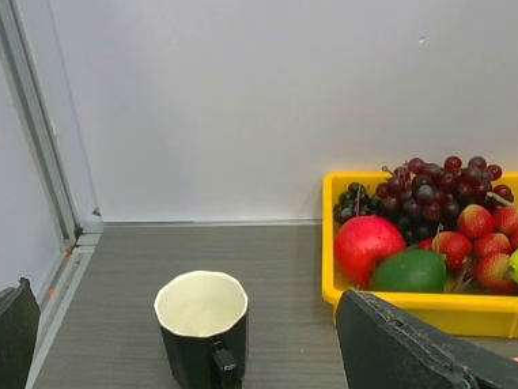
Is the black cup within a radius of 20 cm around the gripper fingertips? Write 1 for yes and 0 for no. 0
